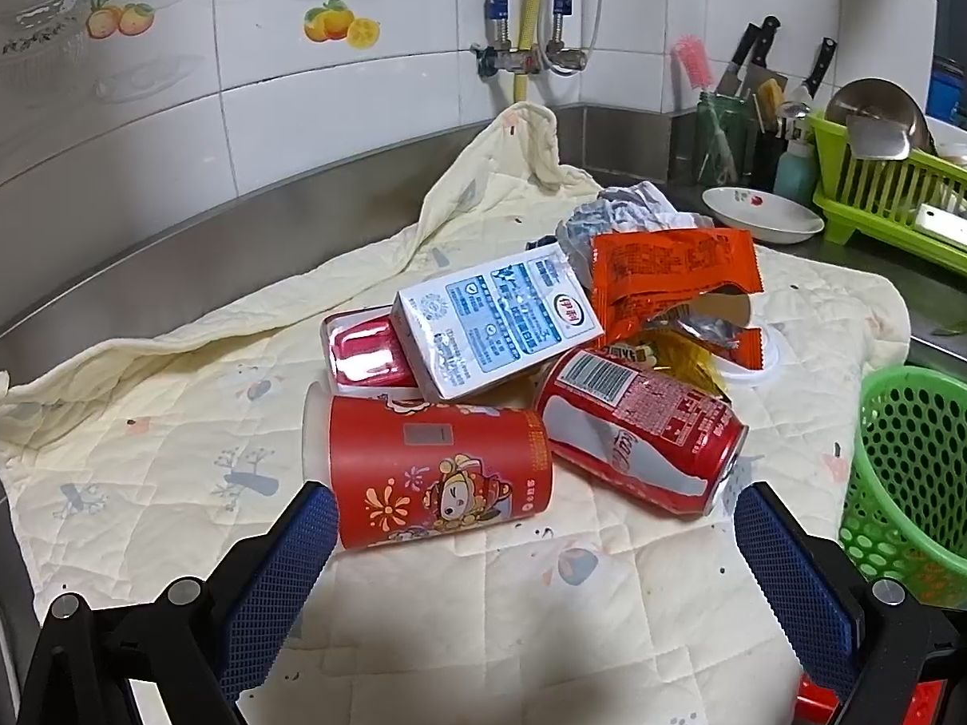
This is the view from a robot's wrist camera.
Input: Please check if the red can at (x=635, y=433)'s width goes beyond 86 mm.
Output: Nope.
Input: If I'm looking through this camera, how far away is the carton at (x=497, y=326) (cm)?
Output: About 26.4 cm.
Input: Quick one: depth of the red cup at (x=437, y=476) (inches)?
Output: About 8.2 in.
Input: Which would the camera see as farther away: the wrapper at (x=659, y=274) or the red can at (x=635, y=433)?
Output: The wrapper.
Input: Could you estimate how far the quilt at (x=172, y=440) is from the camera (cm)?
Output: About 28.4 cm.
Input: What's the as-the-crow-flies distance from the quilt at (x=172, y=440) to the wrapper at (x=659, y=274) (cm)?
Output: About 35.9 cm.
